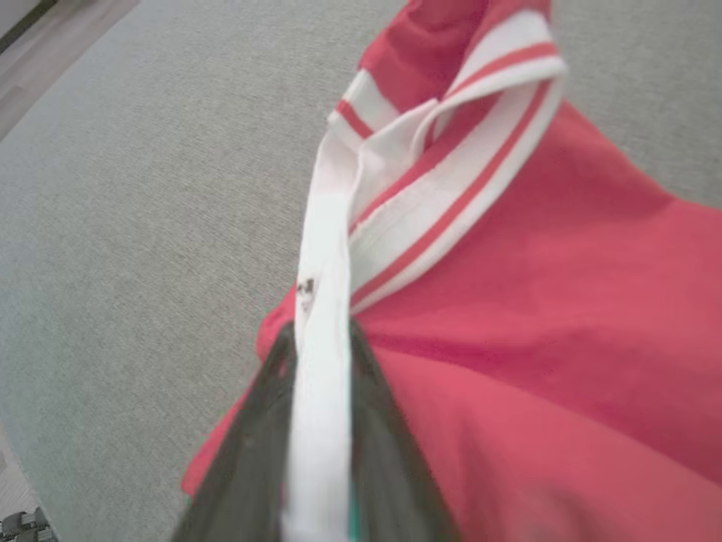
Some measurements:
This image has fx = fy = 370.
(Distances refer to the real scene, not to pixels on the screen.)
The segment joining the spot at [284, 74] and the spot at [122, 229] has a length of six inches.
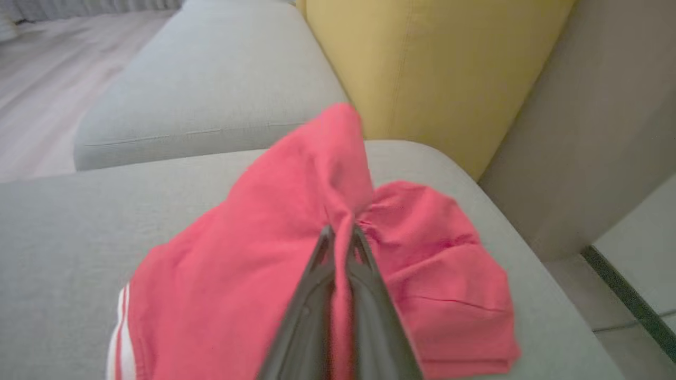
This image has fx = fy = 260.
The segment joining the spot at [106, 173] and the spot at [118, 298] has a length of eight inches.
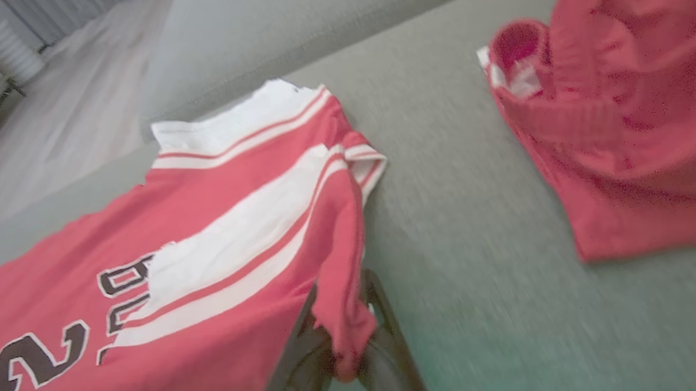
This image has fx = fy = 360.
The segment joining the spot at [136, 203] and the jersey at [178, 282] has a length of four inches.
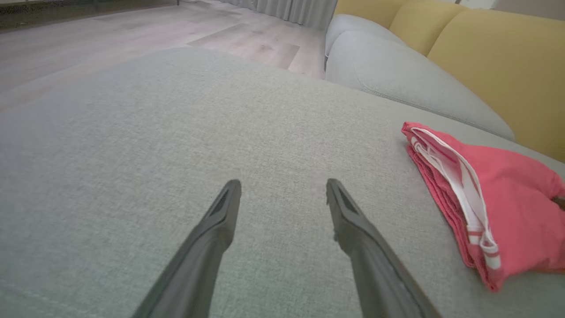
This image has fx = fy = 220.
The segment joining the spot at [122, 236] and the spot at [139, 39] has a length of sixty-eight inches.
